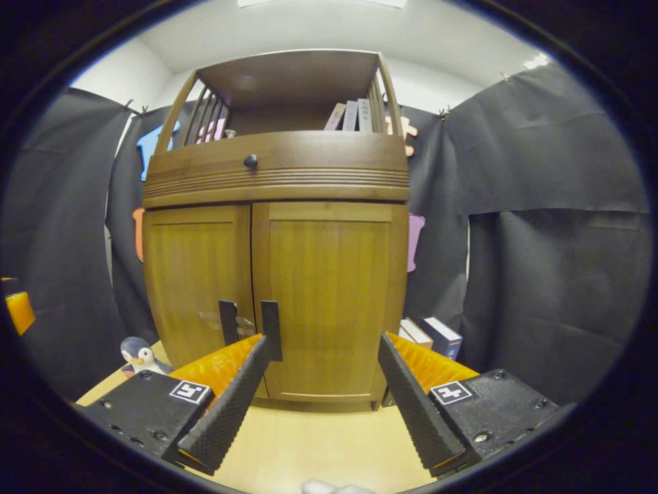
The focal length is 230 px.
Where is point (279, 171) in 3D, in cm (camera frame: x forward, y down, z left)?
(36.6, -15.4, 8.9)

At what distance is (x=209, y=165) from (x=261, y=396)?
617mm

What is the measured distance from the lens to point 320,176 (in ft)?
1.206

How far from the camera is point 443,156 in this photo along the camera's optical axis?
104.0cm

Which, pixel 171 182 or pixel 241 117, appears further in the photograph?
pixel 241 117

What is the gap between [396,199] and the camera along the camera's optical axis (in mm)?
370

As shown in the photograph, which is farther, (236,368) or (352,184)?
(352,184)

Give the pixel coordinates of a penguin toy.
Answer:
[136,355]

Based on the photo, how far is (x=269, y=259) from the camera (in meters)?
0.379

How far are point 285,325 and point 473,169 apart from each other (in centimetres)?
114.3

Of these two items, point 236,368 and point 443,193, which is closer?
point 236,368

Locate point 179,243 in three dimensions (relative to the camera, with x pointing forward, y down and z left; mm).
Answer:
(370, -9, 302)

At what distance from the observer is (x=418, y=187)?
100.2 centimetres

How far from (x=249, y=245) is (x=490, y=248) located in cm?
100.1

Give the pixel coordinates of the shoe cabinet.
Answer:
(274, 226)

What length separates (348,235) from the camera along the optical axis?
14.70 inches

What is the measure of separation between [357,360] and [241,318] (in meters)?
0.258

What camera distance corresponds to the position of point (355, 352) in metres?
0.395

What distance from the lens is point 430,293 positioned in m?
1.019
